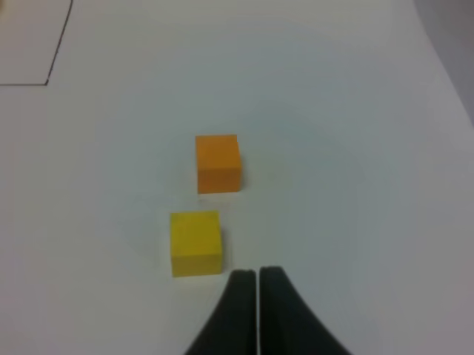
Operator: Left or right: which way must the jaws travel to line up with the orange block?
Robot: Left
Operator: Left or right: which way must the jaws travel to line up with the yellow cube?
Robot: Left
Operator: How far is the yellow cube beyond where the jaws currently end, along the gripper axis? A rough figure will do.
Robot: Roughly 21 centimetres
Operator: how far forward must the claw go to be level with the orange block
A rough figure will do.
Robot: Roughly 29 centimetres
